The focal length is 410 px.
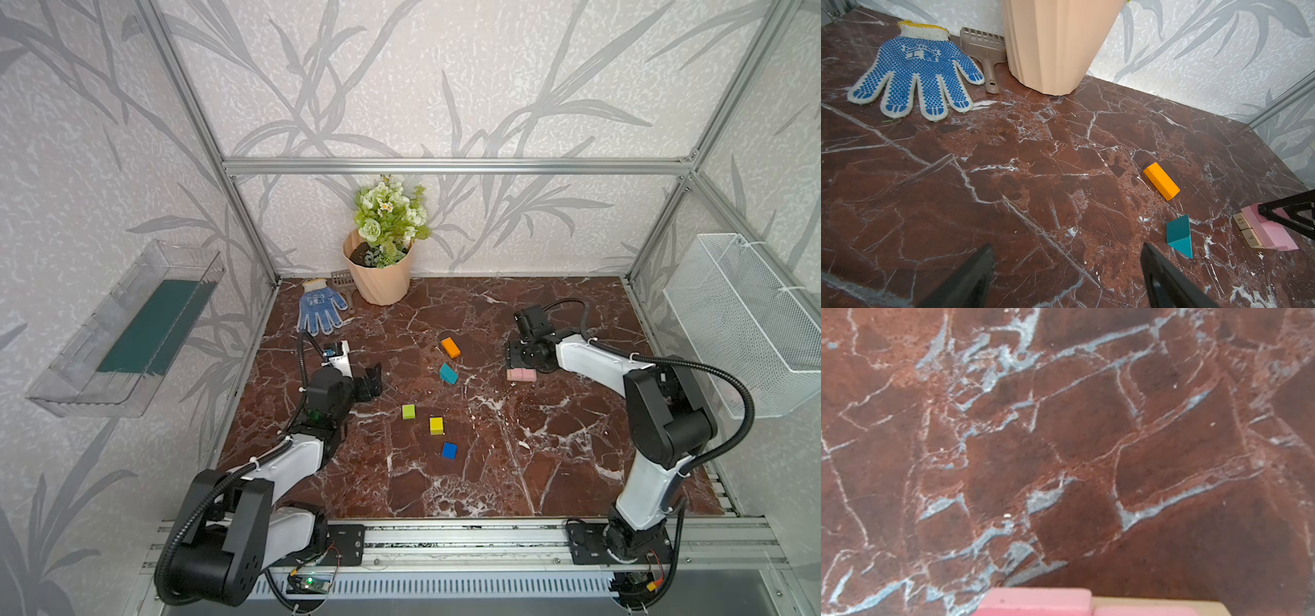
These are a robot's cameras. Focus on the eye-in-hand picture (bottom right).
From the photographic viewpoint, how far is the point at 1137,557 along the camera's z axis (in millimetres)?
137

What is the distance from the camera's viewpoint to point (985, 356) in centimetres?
14.1

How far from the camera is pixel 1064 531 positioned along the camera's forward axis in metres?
0.139

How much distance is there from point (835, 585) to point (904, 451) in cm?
4.7

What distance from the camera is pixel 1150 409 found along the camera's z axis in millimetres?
136

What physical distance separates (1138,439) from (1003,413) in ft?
0.150

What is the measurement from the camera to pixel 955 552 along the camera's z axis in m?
0.143

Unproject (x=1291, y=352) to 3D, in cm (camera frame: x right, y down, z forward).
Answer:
(7.4, -3.4, 13.2)

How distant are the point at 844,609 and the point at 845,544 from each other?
0.020 m

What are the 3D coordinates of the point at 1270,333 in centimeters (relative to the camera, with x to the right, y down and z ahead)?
(6.8, -4.0, 13.2)

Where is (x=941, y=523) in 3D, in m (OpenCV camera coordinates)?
(-0.042, 0.019, 0.143)

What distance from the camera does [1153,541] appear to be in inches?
5.38

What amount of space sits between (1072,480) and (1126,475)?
0.058ft

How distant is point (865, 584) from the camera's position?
0.146 metres

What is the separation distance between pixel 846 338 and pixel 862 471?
0.043 m

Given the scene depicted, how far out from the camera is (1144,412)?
0.136m

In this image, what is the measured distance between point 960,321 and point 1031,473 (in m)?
0.054

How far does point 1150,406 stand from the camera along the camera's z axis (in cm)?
13.6
